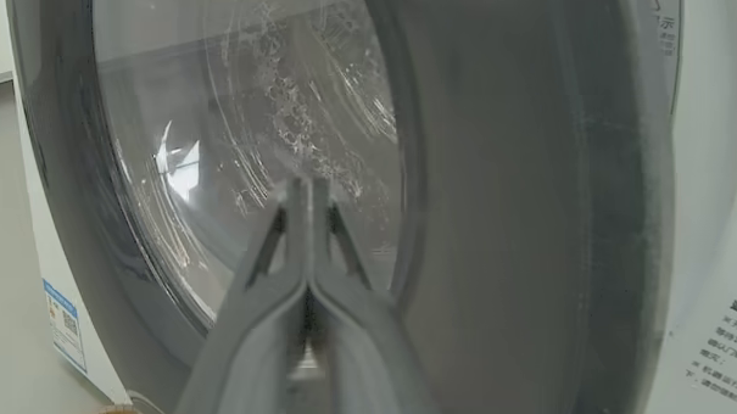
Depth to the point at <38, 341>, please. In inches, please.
~26.7 in.
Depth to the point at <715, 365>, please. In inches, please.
~10.0 in.
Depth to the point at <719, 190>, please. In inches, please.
~9.4 in.
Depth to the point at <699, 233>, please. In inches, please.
~9.7 in.
